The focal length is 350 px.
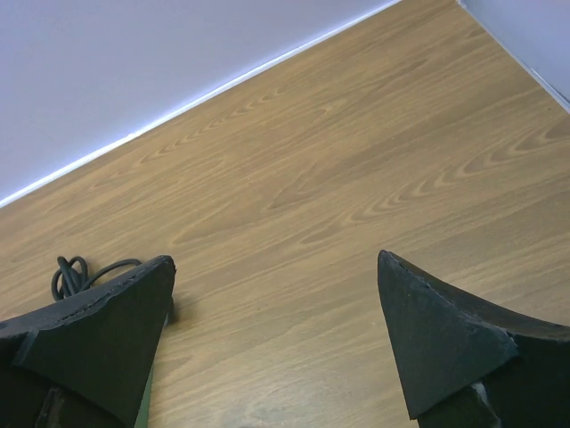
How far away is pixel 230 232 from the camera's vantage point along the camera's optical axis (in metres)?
0.413

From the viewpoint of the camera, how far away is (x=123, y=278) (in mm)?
114

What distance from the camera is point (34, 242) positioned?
55.1 cm

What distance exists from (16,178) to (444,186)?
0.702 meters

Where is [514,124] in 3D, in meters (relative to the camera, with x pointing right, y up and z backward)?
(0.225, 0.091, -0.345)

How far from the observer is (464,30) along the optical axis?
0.428 meters

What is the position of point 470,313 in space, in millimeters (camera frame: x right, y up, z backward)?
(44, -23, -83)

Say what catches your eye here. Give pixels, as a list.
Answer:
- black cable (76, 273)

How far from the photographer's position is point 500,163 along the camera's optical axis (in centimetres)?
33.1

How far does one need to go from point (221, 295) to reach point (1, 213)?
0.524 meters

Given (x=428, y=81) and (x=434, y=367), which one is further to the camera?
(x=428, y=81)

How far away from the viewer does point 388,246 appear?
0.334m

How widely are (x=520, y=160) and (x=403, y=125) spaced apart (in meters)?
0.122

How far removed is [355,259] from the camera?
340mm

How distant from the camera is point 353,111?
431 millimetres

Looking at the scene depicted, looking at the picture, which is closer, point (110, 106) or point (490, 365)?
point (490, 365)

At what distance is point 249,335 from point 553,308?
25.5cm

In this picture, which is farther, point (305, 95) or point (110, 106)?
point (110, 106)
